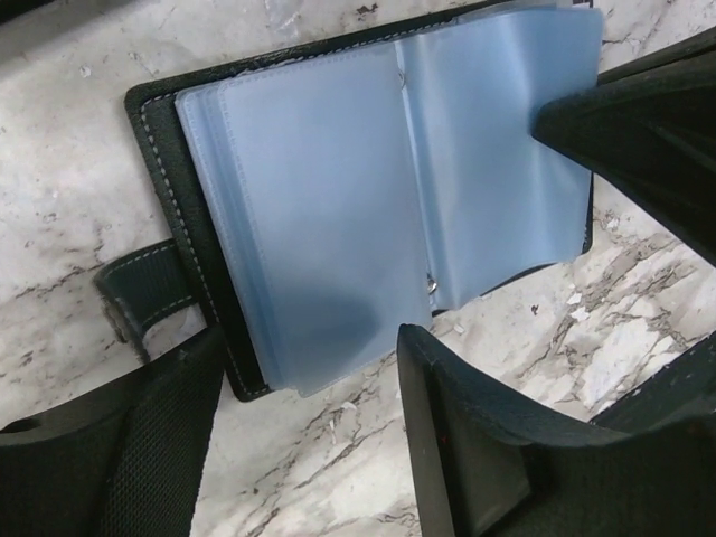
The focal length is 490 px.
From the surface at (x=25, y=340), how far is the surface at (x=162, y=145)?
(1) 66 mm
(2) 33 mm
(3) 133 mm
(1)
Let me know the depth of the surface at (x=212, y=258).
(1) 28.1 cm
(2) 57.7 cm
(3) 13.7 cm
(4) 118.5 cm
(3)
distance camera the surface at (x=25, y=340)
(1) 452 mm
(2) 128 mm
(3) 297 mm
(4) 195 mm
(2)
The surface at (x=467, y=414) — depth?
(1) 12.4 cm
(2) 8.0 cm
(2)
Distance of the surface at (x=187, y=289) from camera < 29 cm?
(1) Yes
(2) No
(1)
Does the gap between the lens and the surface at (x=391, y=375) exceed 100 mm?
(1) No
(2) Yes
(2)
